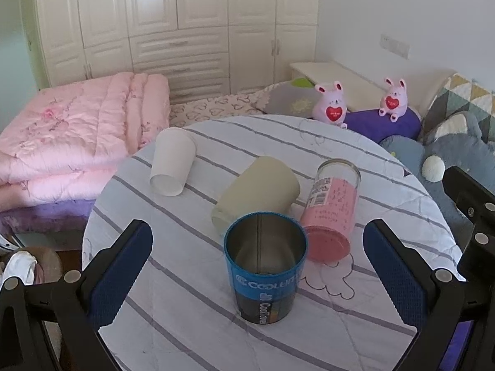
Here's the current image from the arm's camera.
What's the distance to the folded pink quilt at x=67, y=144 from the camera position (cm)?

About 74.2 cm

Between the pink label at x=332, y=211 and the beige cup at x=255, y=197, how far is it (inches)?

About 3.5 in

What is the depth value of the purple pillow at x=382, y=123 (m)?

About 0.875 m

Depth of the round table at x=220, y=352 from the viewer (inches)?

About 7.4 in

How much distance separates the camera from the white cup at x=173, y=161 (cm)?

About 36.2 cm

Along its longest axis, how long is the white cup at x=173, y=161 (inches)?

About 4.3 in

